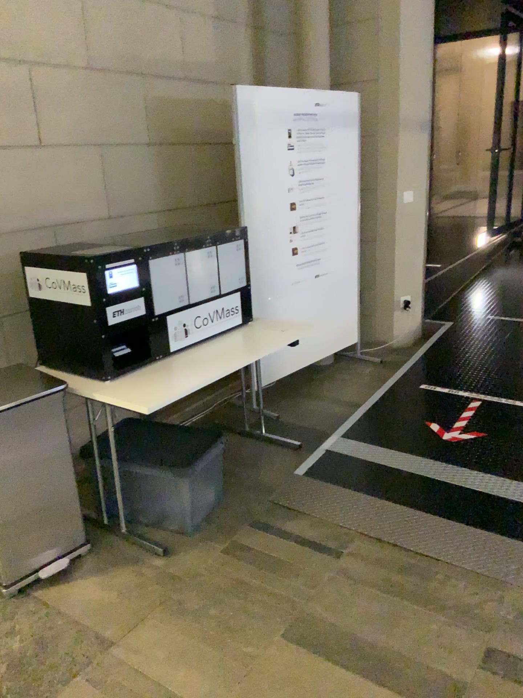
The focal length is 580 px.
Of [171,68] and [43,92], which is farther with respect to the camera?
[171,68]

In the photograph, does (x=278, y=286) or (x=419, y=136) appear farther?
(x=419, y=136)

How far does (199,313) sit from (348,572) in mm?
1324

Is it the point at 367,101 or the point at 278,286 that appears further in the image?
the point at 367,101

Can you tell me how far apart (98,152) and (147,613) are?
2356 millimetres

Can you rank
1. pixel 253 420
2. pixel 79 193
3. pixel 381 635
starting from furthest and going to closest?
pixel 253 420 > pixel 79 193 > pixel 381 635

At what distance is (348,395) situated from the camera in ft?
12.7

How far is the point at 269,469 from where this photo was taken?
9.92 ft

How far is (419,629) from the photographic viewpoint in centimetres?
195

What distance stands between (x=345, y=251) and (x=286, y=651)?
2918 millimetres

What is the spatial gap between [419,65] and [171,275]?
2.85 m

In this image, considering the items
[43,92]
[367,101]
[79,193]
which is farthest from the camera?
[367,101]

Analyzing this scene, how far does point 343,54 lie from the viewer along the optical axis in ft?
14.1

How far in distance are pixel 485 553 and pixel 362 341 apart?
2.59 m

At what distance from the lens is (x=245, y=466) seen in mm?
3074

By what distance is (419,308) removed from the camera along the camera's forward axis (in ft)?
15.9

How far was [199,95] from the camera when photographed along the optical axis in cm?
382

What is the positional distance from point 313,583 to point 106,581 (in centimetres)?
80

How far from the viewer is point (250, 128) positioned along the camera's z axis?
11.0ft

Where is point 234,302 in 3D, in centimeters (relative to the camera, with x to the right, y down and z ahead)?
(-13, -20, 299)

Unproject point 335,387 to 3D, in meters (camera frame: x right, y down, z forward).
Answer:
(0.52, 0.32, 4.05)

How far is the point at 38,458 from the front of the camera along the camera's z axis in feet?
7.33

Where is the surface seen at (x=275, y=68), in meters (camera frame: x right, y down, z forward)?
(0.11, -2.06, 4.39)
